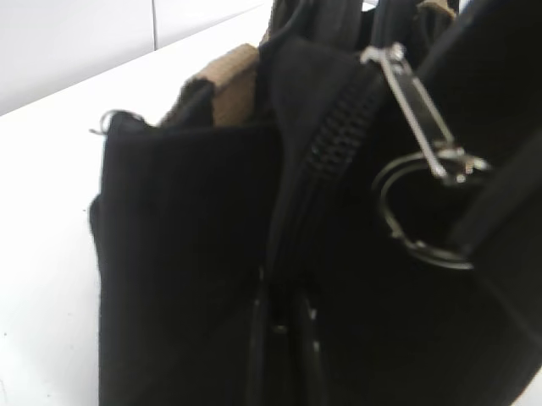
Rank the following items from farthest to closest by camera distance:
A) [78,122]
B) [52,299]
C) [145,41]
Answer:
[145,41] → [78,122] → [52,299]

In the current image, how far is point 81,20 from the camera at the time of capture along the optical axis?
0.446 metres

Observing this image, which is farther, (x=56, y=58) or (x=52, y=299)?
(x=56, y=58)

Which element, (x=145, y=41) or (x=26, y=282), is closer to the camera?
(x=26, y=282)

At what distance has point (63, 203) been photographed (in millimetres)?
302

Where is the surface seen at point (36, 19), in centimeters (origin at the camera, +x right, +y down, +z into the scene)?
(-23.0, -16.8, 40.7)

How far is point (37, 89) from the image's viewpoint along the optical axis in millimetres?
440

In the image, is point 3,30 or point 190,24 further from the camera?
point 190,24

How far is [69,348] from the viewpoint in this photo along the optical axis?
0.235 meters

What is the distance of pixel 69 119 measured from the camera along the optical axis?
367 millimetres

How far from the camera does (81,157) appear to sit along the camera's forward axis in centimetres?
33.7

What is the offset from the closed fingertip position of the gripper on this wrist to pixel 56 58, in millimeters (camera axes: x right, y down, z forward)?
(-231, -173, 322)

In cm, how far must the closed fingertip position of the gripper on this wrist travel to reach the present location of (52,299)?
19.1

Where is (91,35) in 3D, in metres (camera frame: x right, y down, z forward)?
(-0.201, -0.173, 0.462)

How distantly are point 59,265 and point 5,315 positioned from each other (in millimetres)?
40

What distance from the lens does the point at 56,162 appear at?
32.9cm

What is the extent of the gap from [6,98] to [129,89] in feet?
0.405

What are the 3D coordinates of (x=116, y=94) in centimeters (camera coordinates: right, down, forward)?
(-15.1, -9.4, 40.3)

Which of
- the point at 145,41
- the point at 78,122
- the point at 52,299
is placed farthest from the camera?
the point at 145,41

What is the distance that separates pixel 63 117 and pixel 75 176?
78 mm

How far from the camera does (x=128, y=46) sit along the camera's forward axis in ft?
1.670

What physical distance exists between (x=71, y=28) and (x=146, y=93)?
11.8 centimetres

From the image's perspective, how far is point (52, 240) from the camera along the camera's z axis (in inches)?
11.00

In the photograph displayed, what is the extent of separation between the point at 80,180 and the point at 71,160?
1.00 inches
